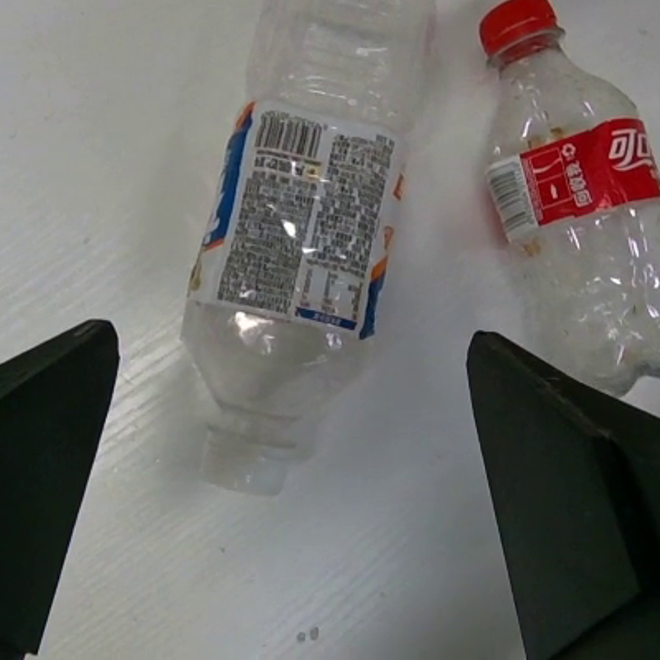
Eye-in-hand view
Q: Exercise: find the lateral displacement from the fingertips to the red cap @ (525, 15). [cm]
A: right: 8.8
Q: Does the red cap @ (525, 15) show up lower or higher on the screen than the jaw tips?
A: higher
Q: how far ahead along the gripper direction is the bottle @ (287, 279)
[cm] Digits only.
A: 4.7
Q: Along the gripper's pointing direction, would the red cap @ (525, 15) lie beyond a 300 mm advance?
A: no
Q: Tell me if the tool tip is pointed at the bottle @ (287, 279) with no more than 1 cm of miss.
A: no
